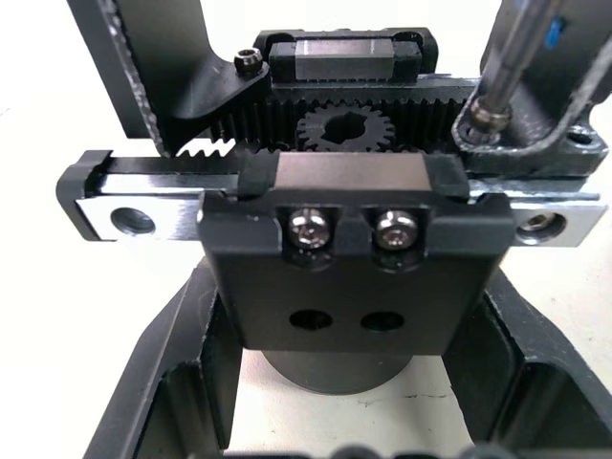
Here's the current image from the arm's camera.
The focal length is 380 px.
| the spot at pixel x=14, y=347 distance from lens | 10.3 centimetres |
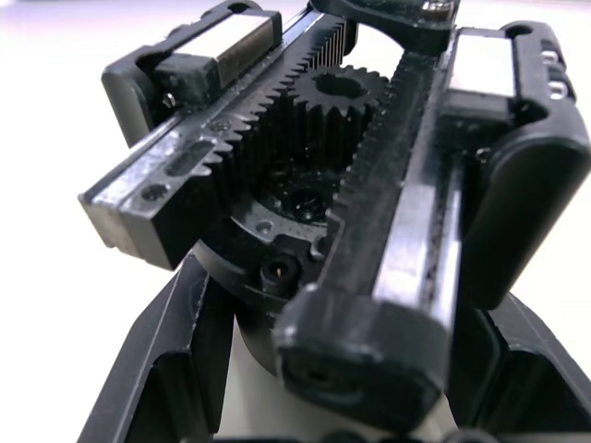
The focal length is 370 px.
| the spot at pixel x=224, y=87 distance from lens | 6.2 centimetres |
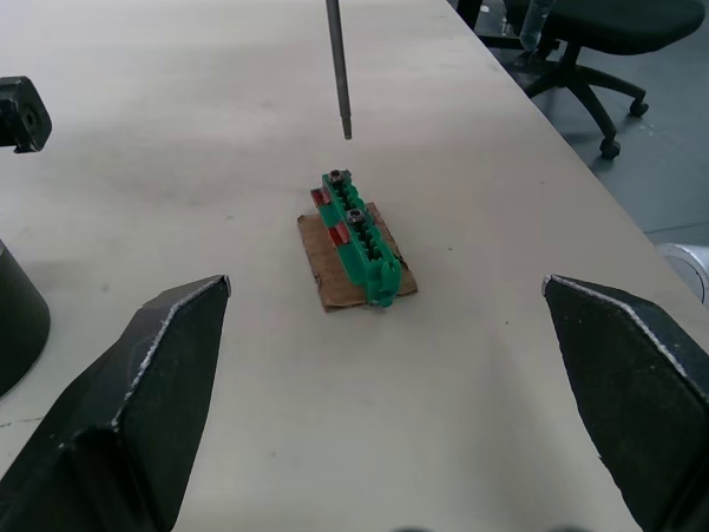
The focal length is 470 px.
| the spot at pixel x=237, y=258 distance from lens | 14.6 centimetres |
